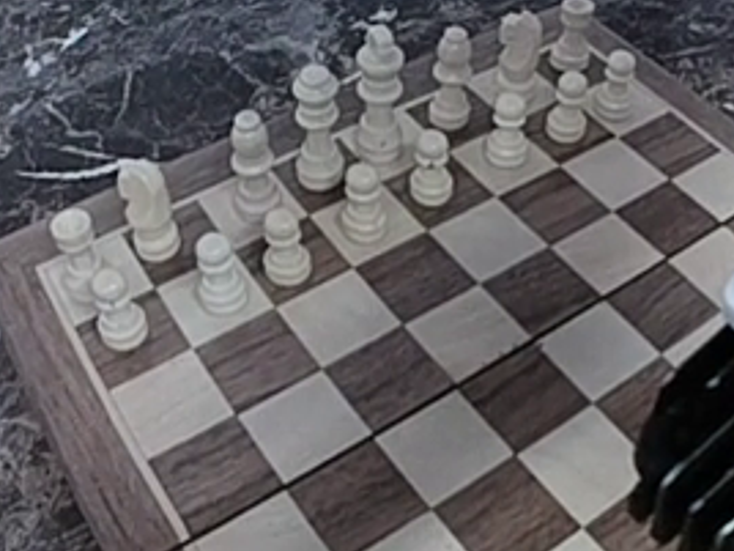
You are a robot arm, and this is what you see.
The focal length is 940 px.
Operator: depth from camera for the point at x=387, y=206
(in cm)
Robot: 33.9 centimetres.
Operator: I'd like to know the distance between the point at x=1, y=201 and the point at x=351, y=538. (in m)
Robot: About 0.219 metres, straight-line.
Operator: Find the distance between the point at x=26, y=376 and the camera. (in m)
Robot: 0.292 metres from the camera.
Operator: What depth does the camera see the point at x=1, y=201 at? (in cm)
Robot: Its depth is about 37.9 centimetres.
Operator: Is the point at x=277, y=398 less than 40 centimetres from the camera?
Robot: Yes.
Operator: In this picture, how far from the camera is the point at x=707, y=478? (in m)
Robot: Its depth is about 0.113 metres.
